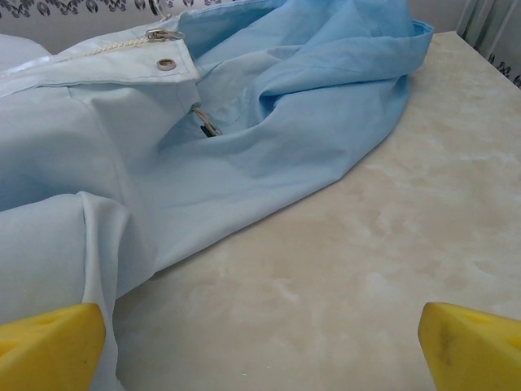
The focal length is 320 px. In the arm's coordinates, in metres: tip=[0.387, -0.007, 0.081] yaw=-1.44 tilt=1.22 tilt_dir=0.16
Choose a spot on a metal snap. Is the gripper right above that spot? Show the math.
Metal snap: at (165, 64)
Spot straight below the gripper: (271, 385)
Gap right in the image ≈ -0.056 m
Gap up in the image ≈ 0.151 m
Image right, in the arm's axes = (cos(yaw), sin(yaw)) = (cos(-1.44), sin(-1.44)) = (0.130, -0.991)
Image up, in the arm's axes = (-sin(yaw), cos(yaw)) = (0.991, 0.130)
Move = gap right × image right + gap up × image up = -0.056 × (0.130, -0.991) + 0.151 × (0.991, 0.130) = (0.142, 0.075) m
Target = tip + move = (0.387, -0.007) + (0.142, 0.075) = (0.529, 0.068) m
Distance to move = √(0.142² + 0.075²) = 0.161 m
Lined up (within 0.02 m)? 0.161 ≥ 0.02, so no
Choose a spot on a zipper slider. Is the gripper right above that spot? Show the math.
Zipper slider: at (156, 34)
Spot straight below the gripper: (271, 385)
Gap right in the image ≈ -0.070 m
Gap up in the image ≈ 0.194 m
Image right, in the arm's axes = (cos(yaw), sin(yaw)) = (cos(-1.44), sin(-1.44)) = (0.130, -0.991)
Image up, in the arm's axes = (-sin(yaw), cos(yaw)) = (0.991, 0.130)
Move = gap right × image right + gap up × image up = -0.070 × (0.130, -0.991) + 0.194 × (0.991, 0.130) = (0.183, 0.095) m
Target = tip + move = (0.387, -0.007) + (0.183, 0.095) = (0.570, 0.088) m
Distance to move = √(0.183² + 0.095²) = 0.206 m
Lined up (within 0.02 m)? 0.206 ≥ 0.02, so no
